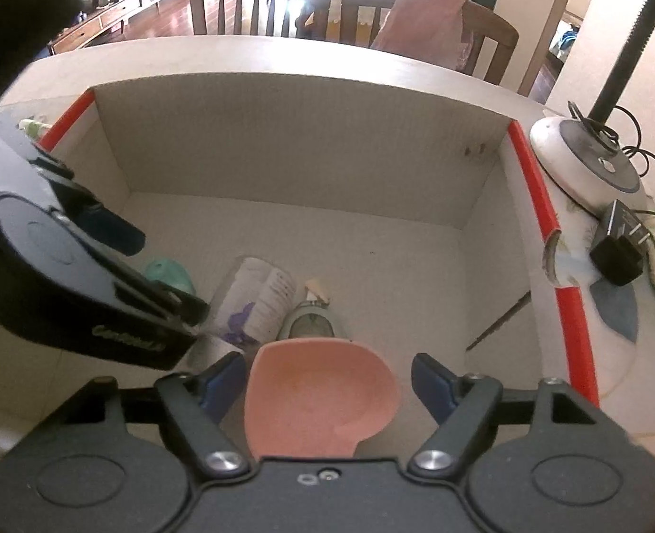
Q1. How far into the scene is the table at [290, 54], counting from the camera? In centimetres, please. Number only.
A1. 40.9

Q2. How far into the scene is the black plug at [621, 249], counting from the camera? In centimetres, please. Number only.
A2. 22.4

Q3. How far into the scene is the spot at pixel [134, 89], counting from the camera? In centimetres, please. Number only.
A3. 18.0

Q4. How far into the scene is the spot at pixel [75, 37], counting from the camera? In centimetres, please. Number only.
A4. 171.3

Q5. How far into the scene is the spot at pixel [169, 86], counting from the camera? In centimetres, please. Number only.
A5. 18.1

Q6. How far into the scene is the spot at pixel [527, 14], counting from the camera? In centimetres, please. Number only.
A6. 123.3

